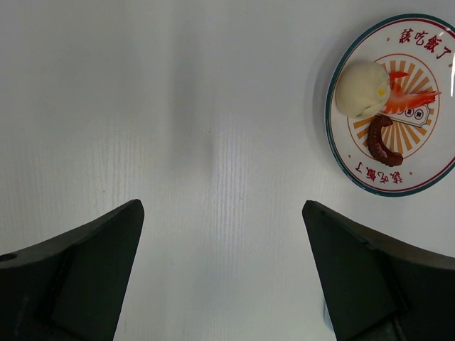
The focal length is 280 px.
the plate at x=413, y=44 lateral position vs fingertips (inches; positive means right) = 8.1
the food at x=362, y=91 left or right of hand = right
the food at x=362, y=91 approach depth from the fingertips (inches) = 6.2
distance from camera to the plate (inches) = 12.0
